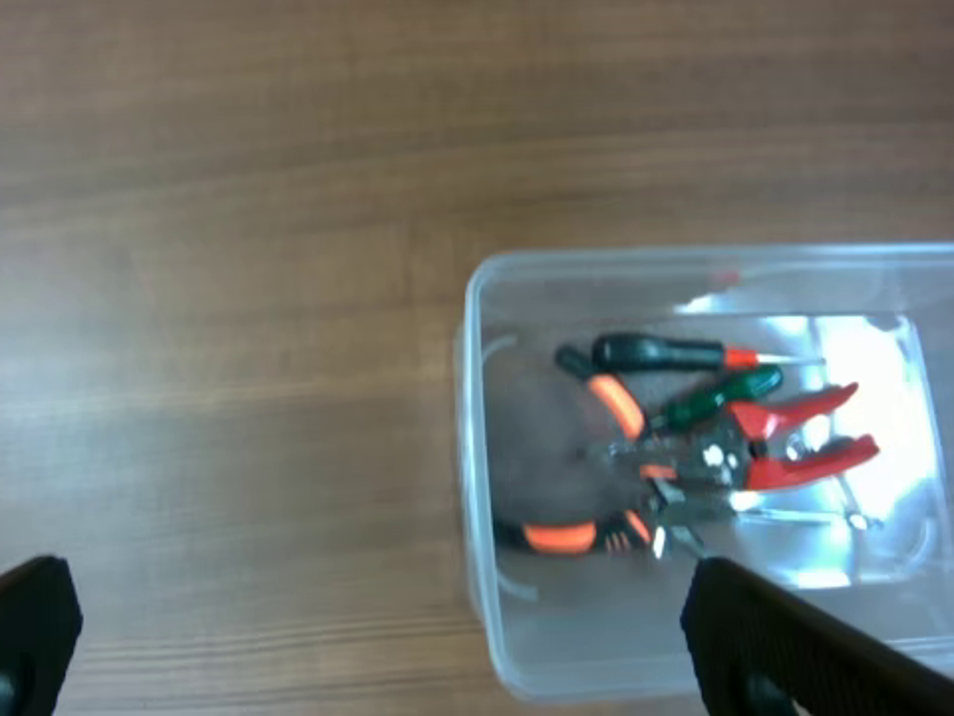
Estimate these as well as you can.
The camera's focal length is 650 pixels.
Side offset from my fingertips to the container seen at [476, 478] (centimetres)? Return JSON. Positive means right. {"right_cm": 3.8}
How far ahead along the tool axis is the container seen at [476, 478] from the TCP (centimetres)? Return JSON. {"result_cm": 15.2}
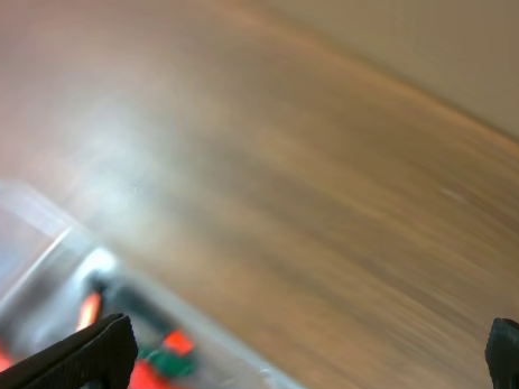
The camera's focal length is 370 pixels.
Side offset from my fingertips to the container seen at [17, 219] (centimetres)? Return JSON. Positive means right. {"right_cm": -30.5}
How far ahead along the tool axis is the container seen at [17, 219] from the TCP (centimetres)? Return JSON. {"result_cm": 25.6}
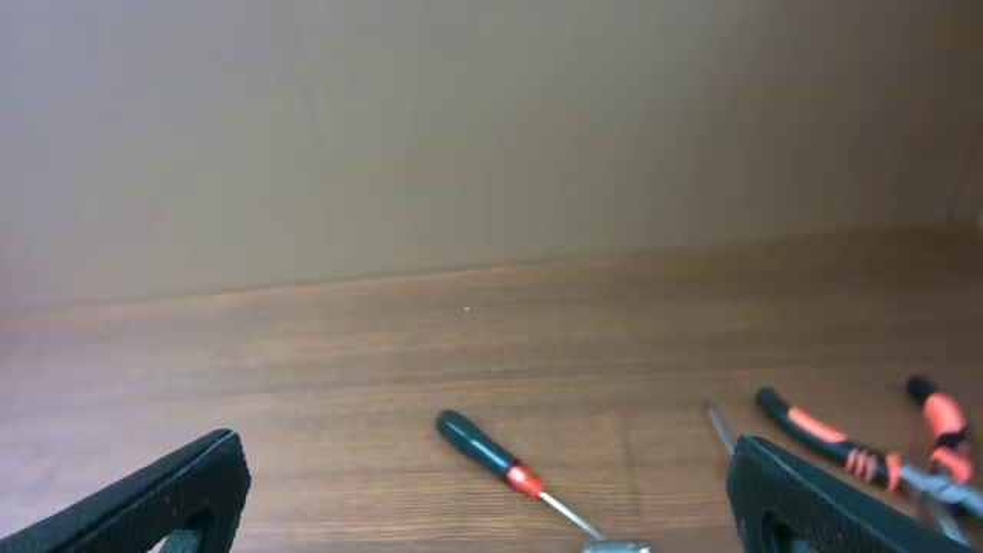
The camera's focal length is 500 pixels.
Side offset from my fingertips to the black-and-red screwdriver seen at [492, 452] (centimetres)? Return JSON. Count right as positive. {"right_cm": 0.2}
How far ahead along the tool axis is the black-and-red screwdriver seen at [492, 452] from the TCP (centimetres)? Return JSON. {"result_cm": 18.0}
